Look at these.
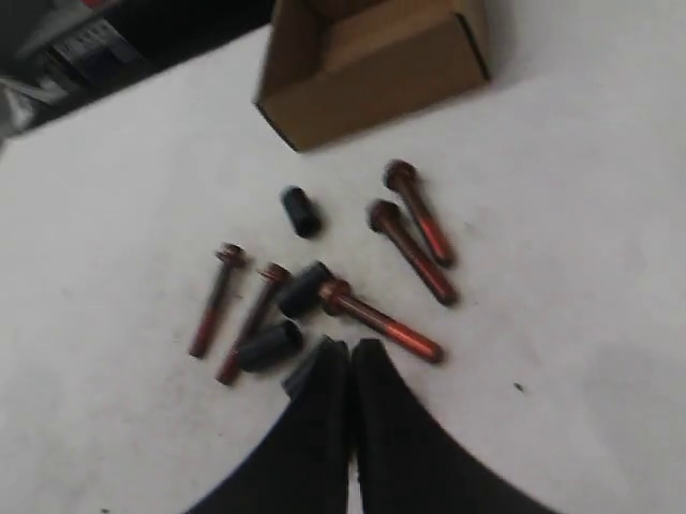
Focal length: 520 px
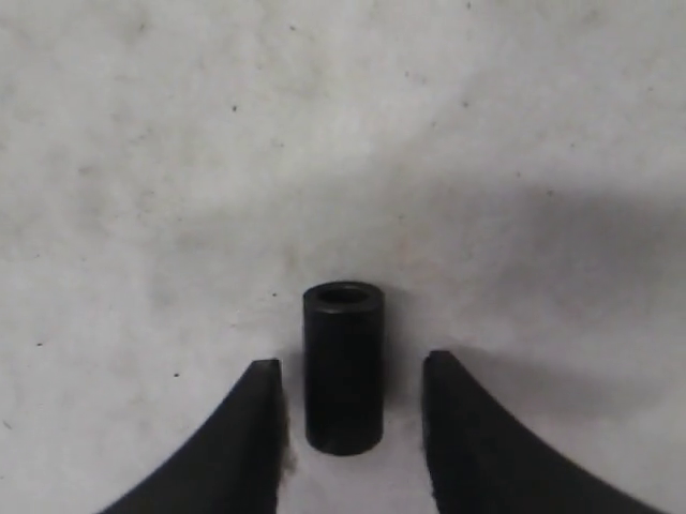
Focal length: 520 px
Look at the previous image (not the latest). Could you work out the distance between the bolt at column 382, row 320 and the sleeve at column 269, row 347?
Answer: roughly 6.5 cm
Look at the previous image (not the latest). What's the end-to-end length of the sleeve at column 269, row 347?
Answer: roughly 3.9 cm
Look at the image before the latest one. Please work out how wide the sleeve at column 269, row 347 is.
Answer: roughly 2.0 cm
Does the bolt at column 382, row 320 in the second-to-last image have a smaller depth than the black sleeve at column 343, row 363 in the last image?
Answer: no
